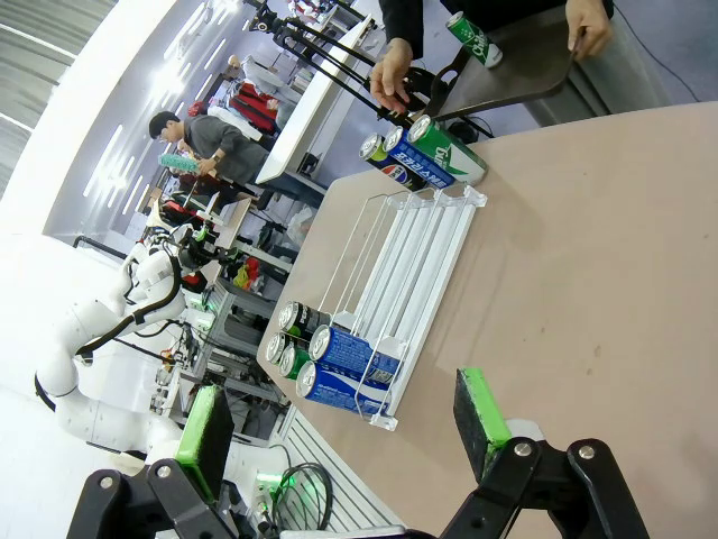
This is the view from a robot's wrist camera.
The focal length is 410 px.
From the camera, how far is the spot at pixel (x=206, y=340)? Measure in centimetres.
~258.5 cm.
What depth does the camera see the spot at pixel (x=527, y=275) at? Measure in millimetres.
~477 mm.
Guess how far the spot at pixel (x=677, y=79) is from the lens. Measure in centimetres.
~115.8 cm.
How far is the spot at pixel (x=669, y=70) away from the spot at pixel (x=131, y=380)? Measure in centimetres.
~357.8 cm.
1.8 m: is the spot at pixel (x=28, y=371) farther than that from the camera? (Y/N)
Y.
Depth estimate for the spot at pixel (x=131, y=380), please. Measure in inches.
~99.0 in.
